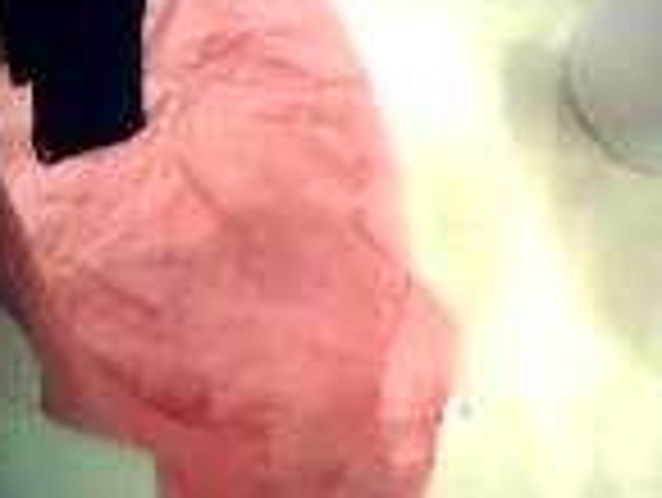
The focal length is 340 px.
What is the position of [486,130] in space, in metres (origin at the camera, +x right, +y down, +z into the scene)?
(0.103, -0.085, 0.217)

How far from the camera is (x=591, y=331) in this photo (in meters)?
0.195

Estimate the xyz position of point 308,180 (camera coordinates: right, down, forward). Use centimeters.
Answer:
(-1.5, -3.9, 21.3)

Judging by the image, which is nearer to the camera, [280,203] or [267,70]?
[280,203]

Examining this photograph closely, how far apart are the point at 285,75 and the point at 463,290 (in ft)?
0.613

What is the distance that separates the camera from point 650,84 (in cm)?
12.7

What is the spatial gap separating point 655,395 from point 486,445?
0.155 m

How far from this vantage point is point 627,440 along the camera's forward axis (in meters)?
0.183

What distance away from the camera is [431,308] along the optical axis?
190 mm

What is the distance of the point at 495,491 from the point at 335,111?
0.912ft

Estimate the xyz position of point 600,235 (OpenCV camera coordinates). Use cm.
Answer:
(19.4, -0.8, 20.0)

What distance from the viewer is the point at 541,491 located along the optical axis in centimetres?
19.2

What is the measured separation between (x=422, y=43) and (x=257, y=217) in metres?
0.168

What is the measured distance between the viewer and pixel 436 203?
21.8 centimetres

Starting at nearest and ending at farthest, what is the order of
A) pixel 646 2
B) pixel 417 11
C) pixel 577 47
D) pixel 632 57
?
pixel 646 2 < pixel 632 57 < pixel 577 47 < pixel 417 11

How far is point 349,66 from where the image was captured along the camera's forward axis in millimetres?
228

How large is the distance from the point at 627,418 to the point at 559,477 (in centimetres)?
7.5

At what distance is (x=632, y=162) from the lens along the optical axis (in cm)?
18.7

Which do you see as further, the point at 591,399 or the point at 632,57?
the point at 591,399

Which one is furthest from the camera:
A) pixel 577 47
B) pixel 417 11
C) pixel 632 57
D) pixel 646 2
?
pixel 417 11

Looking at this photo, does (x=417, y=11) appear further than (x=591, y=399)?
Yes

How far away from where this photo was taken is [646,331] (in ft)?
0.615

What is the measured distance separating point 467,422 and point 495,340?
0.059 m
